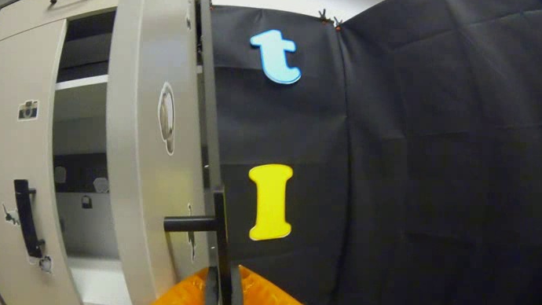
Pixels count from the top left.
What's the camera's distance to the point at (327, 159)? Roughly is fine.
The camera sees the point at (327, 159) at a depth of 0.90 metres.
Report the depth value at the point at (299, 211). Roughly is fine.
The camera sees the point at (299, 211) at a depth of 0.86 metres.
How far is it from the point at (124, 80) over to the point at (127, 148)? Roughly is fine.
Measured point to point, the point at (124, 80) and the point at (127, 148) are 0.04 metres apart.
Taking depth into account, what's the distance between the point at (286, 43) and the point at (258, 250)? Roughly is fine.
In the real scene, the point at (286, 43) and the point at (258, 250) are separated by 0.89 metres, point to point.
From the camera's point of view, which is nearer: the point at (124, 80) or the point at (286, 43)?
Of the point at (124, 80) and the point at (286, 43), the one in front from the camera's view is the point at (124, 80).
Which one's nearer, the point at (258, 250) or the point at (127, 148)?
Measured from the camera, the closer of the point at (258, 250) and the point at (127, 148) is the point at (127, 148).
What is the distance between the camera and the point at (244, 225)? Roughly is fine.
Seen from the camera, the point at (244, 225) lies at a depth of 0.79 metres.
